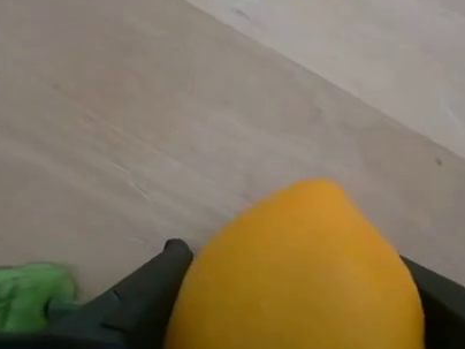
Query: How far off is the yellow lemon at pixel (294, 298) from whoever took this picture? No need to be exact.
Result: roughly 65 millimetres
